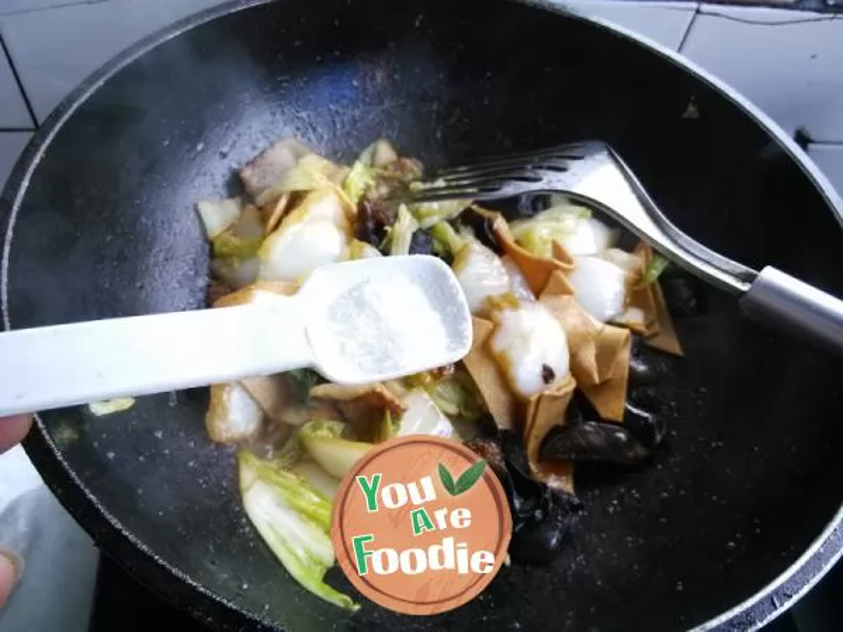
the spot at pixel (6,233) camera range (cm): 47.5
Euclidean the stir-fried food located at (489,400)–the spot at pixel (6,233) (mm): 193
